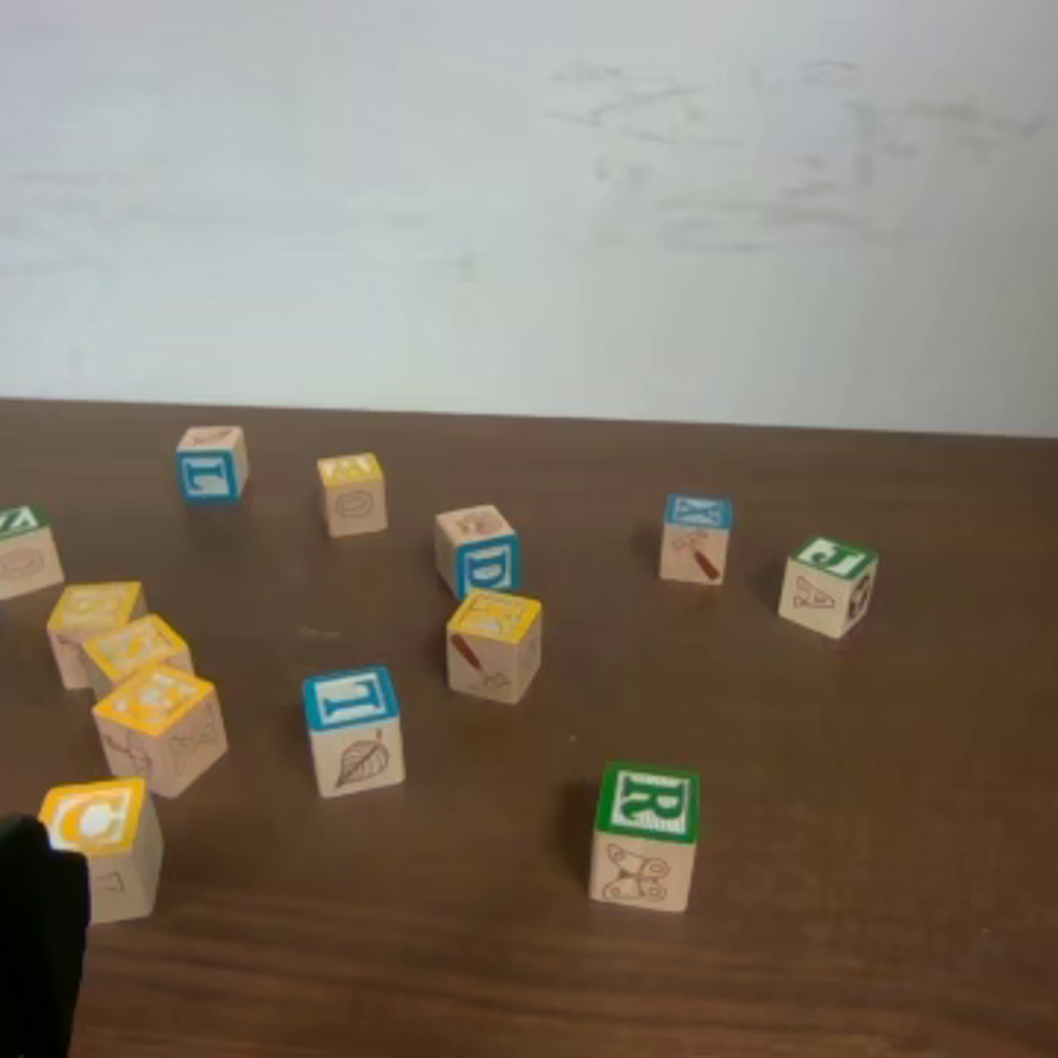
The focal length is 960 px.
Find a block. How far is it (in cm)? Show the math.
Location: (648, 794)
Edges: (636, 908), (655, 768)
Apparent size = √((655 − 636)² + (908 − 768)²) = 141 px
Real size ≈ 4.2 cm
Distance = focal length × real size ÷ apparent size = 960 × 4.2 ÷ 141 = 28.6 cm
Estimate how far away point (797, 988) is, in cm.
27.1
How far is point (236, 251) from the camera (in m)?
0.60
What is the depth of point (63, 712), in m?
0.37
